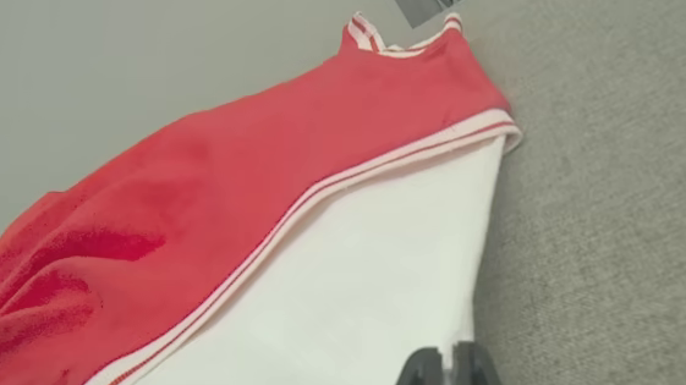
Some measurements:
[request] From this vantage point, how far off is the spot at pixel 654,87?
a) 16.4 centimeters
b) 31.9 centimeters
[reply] a
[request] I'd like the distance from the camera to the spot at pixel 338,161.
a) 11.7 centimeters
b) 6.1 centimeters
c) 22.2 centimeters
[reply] c
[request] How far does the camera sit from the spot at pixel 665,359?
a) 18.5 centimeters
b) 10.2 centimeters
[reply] b
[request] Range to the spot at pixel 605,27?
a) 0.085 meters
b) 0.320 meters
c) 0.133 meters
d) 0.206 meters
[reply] d
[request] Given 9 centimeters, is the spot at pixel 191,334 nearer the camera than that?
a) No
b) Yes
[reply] a
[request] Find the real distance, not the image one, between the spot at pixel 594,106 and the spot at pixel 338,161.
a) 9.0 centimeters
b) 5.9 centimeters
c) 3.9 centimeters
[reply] a
